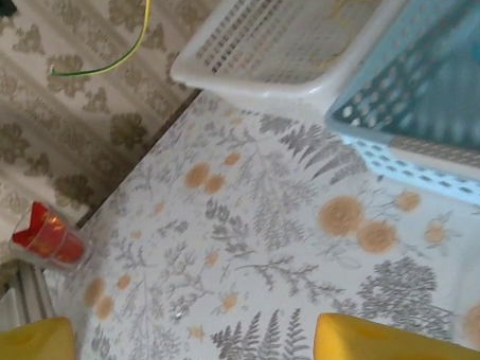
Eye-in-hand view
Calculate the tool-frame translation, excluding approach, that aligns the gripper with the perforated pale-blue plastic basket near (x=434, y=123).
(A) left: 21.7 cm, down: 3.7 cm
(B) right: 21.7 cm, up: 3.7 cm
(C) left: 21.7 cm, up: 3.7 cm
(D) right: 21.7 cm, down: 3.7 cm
D
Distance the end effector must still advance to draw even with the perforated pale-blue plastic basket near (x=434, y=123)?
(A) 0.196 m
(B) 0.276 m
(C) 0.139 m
B
